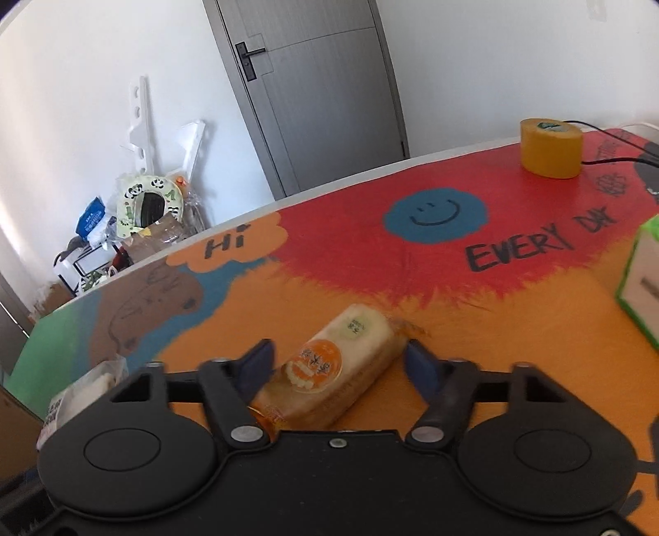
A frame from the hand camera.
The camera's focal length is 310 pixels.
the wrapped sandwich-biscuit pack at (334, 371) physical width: 0.038 m
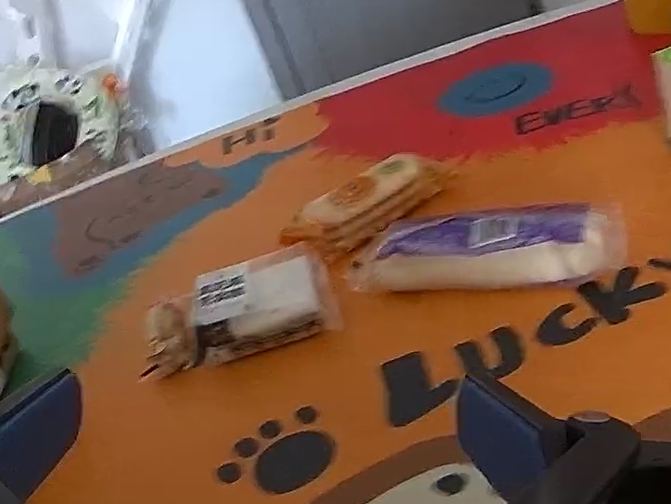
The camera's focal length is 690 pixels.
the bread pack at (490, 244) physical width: 0.037 m
